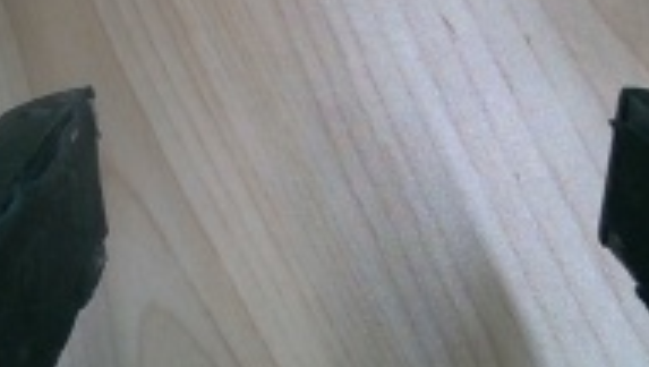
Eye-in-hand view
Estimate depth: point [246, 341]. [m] 0.145 metres
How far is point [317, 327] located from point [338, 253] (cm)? 1.5 centimetres
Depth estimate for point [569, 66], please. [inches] 6.2 inches
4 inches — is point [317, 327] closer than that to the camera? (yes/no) No
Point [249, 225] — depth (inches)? 6.0 inches
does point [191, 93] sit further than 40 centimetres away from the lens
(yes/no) No
